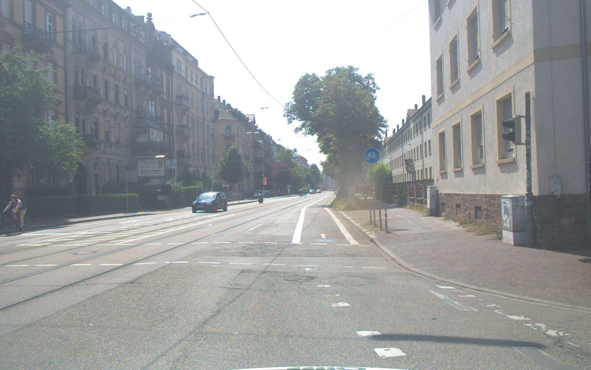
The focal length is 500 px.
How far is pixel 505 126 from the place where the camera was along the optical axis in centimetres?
1330

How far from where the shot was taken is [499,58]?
13.3 meters

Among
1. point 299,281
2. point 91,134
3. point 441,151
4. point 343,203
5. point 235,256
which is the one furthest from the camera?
point 91,134

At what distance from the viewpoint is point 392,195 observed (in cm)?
3959

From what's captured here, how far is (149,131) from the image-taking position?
52165mm

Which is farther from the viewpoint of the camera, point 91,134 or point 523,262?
point 91,134

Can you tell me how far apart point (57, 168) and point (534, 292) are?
24.7 meters

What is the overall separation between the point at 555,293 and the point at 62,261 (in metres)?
10.5

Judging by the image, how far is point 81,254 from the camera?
13064 millimetres

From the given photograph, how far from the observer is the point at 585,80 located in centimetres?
1043

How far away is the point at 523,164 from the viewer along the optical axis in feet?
39.0

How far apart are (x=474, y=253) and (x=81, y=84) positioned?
39.6m

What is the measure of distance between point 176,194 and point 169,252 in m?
35.3

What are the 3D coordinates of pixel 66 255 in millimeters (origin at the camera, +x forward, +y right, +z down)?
(13272, -6254, 1855)

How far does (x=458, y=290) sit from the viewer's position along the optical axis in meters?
7.77

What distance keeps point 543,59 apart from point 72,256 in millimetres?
12018

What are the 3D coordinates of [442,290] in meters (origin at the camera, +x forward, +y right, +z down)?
(7.82, 2.24, 1.62)

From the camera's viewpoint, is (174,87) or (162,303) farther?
(174,87)

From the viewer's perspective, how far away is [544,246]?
10615 millimetres

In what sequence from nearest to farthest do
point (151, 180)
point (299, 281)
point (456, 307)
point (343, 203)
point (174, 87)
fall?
point (456, 307) → point (299, 281) → point (343, 203) → point (151, 180) → point (174, 87)

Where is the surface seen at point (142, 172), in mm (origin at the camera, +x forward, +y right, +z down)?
(45717, -14497, -827)

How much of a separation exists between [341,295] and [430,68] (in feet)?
57.8

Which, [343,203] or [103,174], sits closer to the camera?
[343,203]
